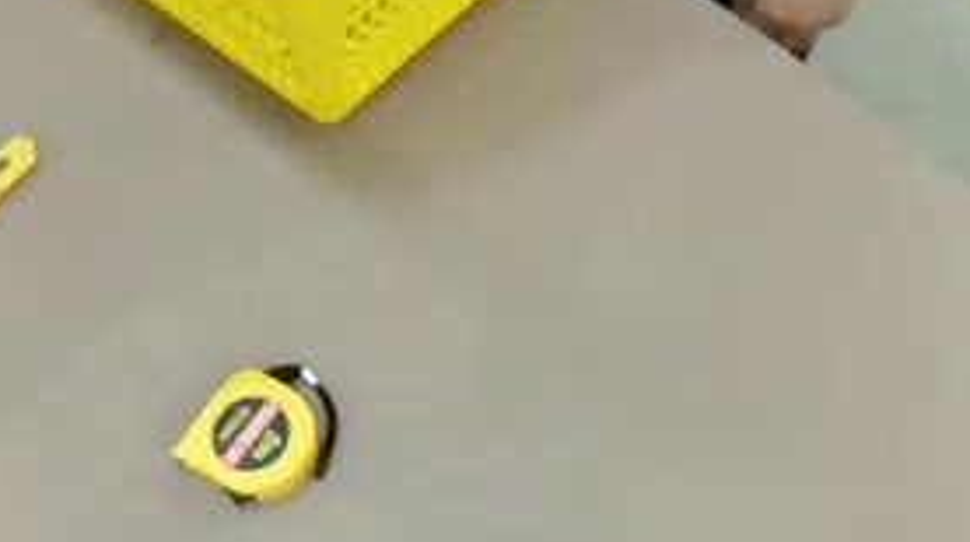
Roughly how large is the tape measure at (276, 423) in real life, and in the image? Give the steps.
True size: about 7.3 cm
Edges: (215, 485), (319, 381)
Size in pixels = sqrt((319 - 215)^2 + (485 - 381)^2) = 147 px
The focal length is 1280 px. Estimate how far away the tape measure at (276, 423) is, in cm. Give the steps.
Depth = focal length * true size / size in pixels = 1280 * 7.3 / 147 = 63.6 cm
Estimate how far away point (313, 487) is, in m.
0.622
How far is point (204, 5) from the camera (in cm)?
66.4
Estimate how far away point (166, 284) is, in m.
0.671
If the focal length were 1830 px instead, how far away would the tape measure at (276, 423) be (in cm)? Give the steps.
Depth = focal length * true size / size in pixels = 1830 * 7.3 / 147 = 90.9 cm
